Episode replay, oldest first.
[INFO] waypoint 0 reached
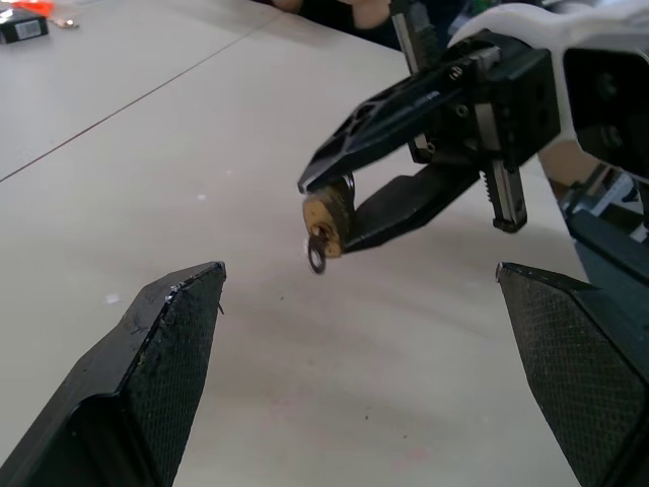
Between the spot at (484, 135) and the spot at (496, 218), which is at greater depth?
The spot at (496, 218).
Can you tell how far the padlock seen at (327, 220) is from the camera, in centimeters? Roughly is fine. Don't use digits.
Fourteen centimetres.
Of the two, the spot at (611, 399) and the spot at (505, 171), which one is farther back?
The spot at (505, 171).
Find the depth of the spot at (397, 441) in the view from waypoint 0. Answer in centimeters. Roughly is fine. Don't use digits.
Seventeen centimetres.
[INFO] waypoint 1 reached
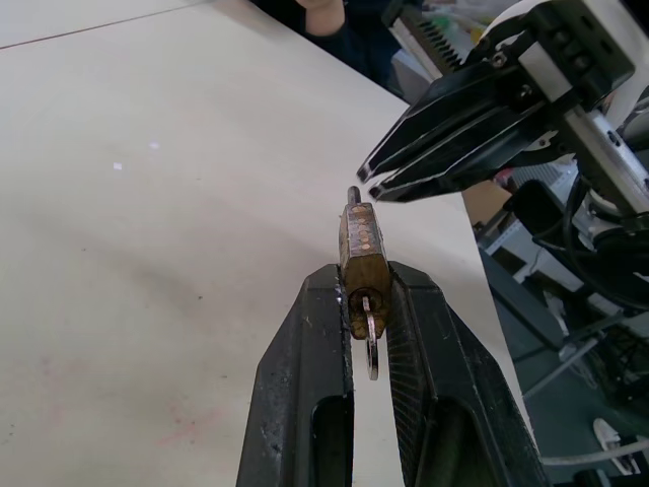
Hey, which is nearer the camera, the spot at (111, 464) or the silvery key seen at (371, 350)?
The silvery key seen at (371, 350).
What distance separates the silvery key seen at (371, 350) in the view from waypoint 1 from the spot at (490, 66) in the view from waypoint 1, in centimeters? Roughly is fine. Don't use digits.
Ten centimetres.
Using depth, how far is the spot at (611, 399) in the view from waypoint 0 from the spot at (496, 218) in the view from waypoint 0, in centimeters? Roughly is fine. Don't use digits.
Twelve centimetres.
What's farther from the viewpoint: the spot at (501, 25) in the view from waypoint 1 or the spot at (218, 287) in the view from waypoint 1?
The spot at (218, 287) in the view from waypoint 1.
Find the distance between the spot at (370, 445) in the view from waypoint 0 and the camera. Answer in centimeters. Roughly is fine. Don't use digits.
Seventeen centimetres.
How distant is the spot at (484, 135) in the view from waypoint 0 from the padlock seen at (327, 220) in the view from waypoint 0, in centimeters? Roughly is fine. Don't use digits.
Seven centimetres.
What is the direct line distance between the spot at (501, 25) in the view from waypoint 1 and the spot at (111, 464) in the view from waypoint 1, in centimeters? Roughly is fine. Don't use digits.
Nineteen centimetres.
